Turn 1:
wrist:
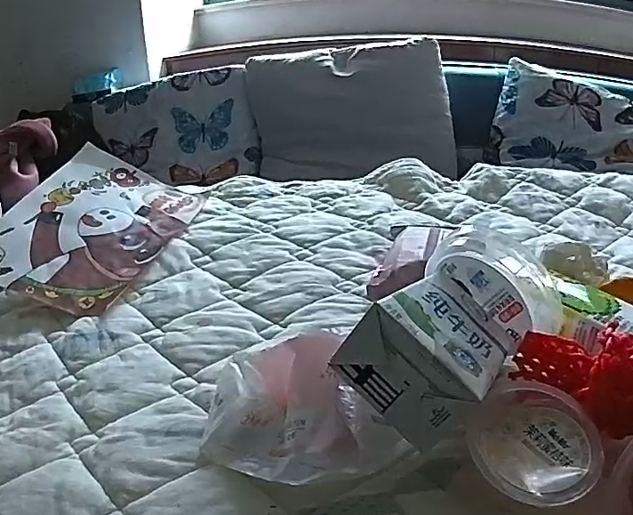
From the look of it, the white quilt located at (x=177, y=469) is 277 millimetres from the camera.
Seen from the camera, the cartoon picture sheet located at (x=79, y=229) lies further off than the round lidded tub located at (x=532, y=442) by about 305 millimetres.
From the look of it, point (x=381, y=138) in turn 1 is 1609 millimetres from the camera.
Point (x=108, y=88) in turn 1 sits 1863 millimetres from the camera.
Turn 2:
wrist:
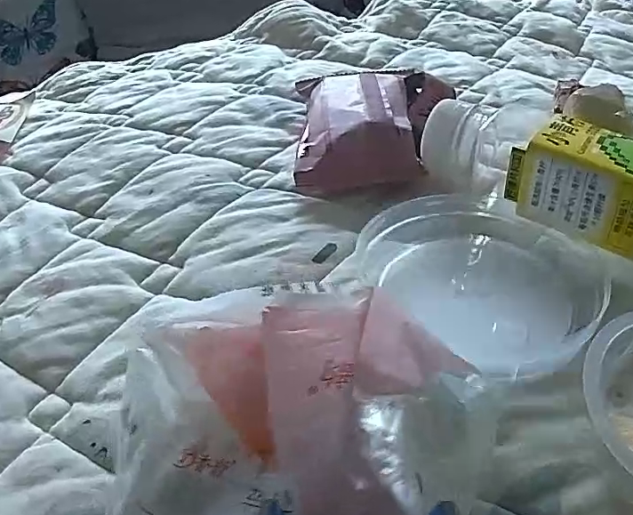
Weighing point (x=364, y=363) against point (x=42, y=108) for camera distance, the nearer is point (x=364, y=363).
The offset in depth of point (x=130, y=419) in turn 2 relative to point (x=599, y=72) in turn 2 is -253 millimetres.
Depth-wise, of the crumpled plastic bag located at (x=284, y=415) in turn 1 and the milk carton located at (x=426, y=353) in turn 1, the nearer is the milk carton.
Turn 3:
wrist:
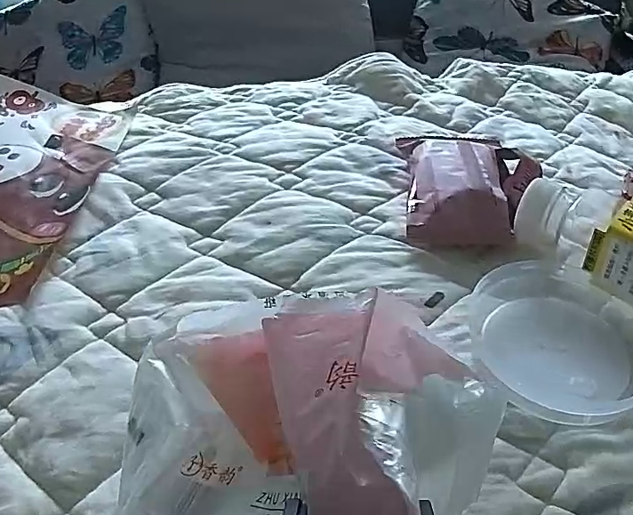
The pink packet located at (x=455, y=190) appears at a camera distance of 312 millimetres.
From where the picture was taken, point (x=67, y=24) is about 1350 millimetres away.
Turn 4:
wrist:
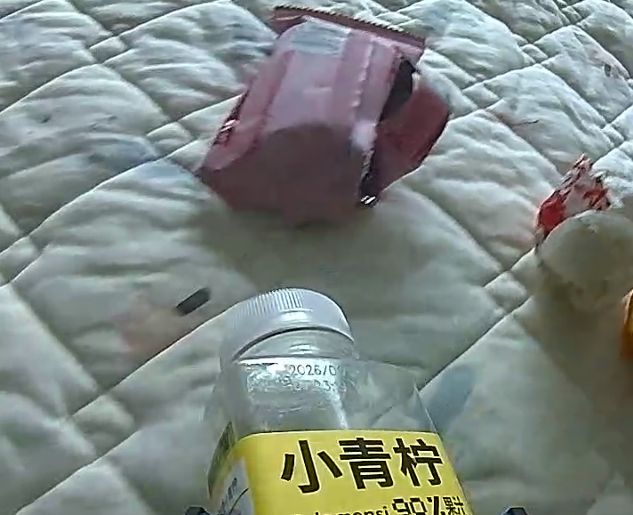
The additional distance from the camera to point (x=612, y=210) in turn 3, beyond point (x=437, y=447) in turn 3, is 139 millimetres.
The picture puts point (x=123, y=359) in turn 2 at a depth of 204 millimetres.
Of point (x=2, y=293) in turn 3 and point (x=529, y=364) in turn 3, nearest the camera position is point (x=529, y=364) in turn 3.
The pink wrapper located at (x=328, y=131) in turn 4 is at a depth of 202 millimetres.
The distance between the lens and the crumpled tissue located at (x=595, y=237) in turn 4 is 181 millimetres.
